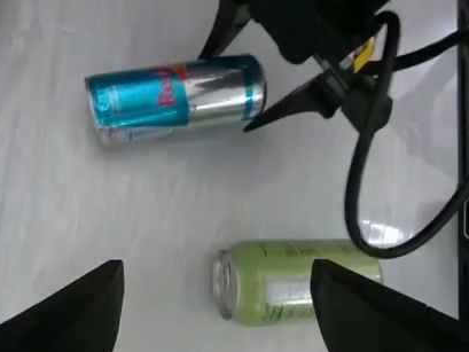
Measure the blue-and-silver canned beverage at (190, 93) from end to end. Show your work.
Physical size ≈ 13.1 cm
Endpoints: (93, 112), (264, 80)
Size in the image = sqrt((264 - 93)^2 + (112 - 80)^2) = 174 px
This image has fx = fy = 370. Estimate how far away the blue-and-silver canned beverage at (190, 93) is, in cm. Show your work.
Depth = focal length * physical size / size in the image = 370 * 13.1 / 174 = 27.9 cm
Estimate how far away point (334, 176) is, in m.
0.36
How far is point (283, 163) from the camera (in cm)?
34.7
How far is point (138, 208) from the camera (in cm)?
30.7
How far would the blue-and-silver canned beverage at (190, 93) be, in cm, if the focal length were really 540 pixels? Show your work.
Depth = focal length * physical size / size in the image = 540 * 13.1 / 174 = 40.7 cm
